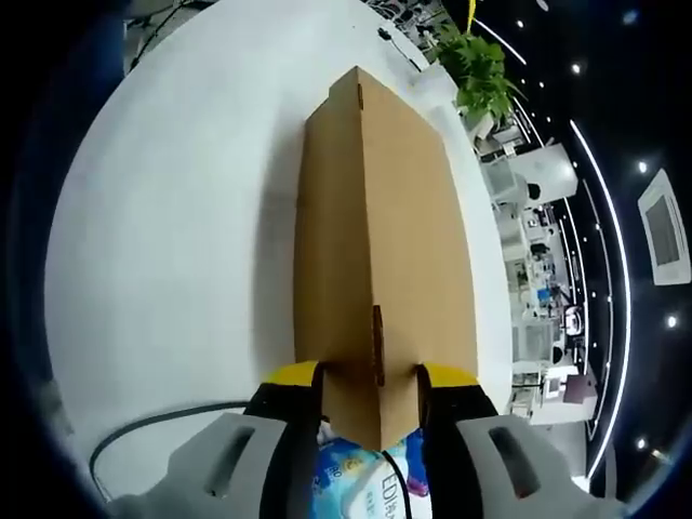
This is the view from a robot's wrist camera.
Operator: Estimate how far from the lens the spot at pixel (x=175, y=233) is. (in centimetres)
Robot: 11.8cm
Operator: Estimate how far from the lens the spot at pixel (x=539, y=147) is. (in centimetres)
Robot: 388.5cm
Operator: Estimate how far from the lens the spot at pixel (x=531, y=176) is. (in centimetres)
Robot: 409.9cm
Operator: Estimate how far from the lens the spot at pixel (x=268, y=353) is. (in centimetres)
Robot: 15.2cm
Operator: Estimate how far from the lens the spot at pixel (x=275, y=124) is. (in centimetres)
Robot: 19.1cm
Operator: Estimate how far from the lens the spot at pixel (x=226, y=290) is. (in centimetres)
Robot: 14.0cm
